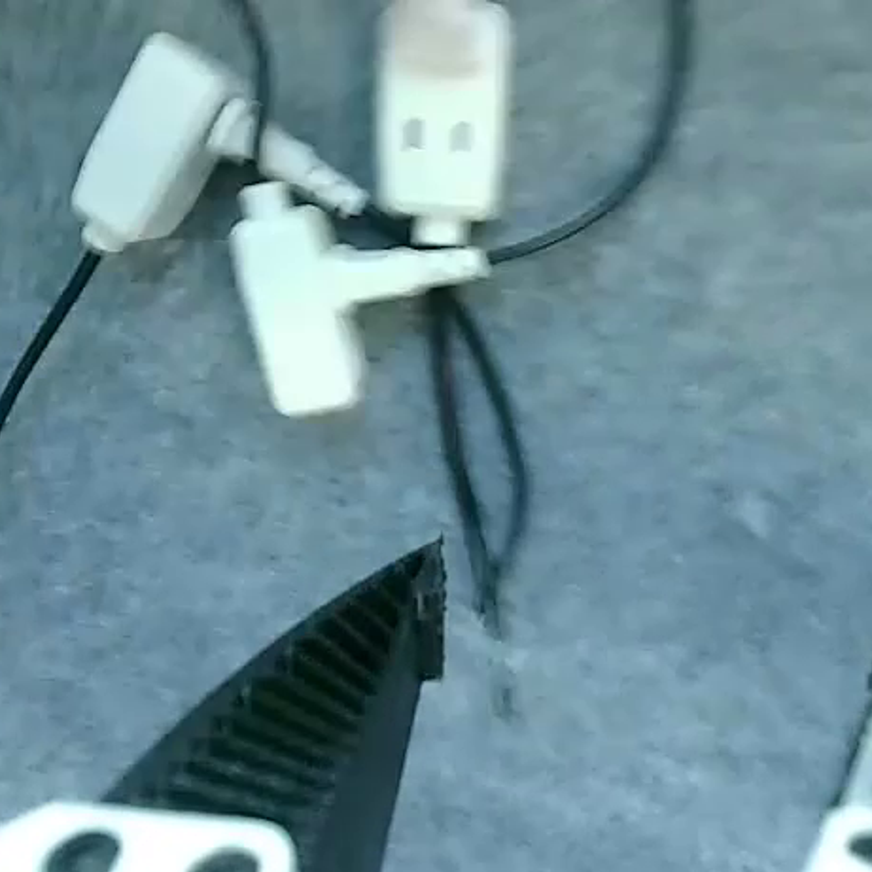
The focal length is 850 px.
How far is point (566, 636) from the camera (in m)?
0.257
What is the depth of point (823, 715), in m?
0.253
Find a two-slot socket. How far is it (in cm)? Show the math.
Position in the image: (443, 104)
Edges: (375, 122), (507, 122)
Apparent size = 507 - 375 = 132 px
True size: about 3.3 cm
Distance from the camera = focal length * true size / apparent size = 850 * 3.3 / 132 = 21.2 cm
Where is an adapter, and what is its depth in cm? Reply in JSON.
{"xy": [152, 133], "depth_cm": 21.4}
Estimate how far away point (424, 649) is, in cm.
12.5
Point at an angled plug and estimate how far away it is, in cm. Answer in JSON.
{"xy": [301, 322], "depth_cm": 21.3}
